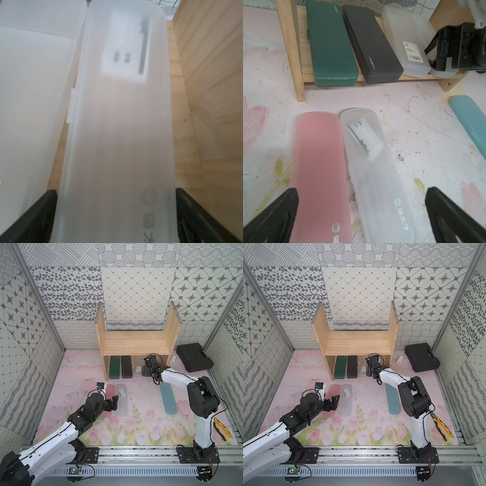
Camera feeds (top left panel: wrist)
gap between jaw tips and the barcode label @ 8,104? Tell me briefly. From the fingertips, the distance to the barcode label @ 8,104 comes to 93 millimeters.
